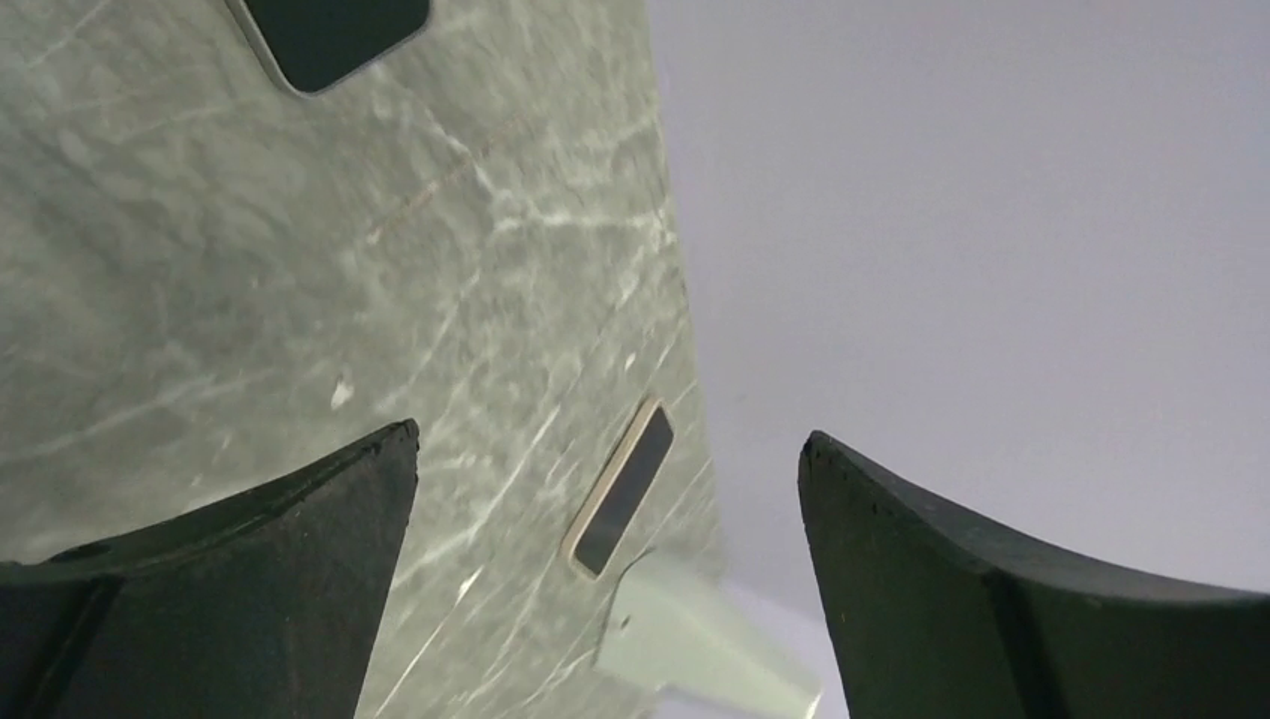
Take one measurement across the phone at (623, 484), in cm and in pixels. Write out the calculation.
Physical size ≈ 14.6 cm
Endpoints: (576, 568), (664, 412)
Size in pixels = √((664 - 576)² + (568 - 412)²) = 179 px
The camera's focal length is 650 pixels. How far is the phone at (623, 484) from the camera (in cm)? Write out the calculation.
Depth = focal length × physical size / size in pixels = 650 × 14.6 / 179 = 53.0 cm
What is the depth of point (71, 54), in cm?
16.5
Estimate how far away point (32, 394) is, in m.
0.180
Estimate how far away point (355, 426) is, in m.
0.284
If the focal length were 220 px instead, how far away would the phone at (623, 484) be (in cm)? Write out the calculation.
Depth = focal length × physical size / size in pixels = 220 × 14.6 / 179 = 17.9 cm
